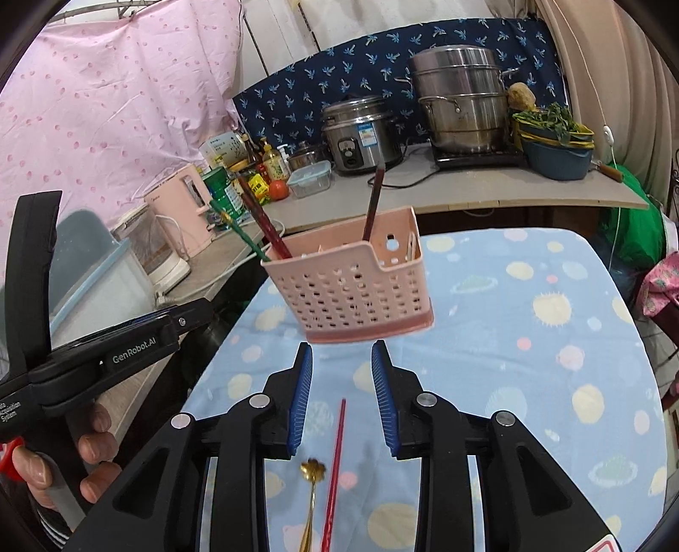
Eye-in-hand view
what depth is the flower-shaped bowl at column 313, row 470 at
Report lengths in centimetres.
about 21.8 cm
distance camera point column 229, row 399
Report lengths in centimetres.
about 33.6 cm
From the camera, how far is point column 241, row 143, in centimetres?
about 110.9 cm
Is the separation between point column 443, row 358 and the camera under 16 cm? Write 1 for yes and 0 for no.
0
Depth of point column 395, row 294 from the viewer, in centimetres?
about 30.5 cm
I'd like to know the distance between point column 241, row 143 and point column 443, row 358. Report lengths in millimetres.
about 1264 mm
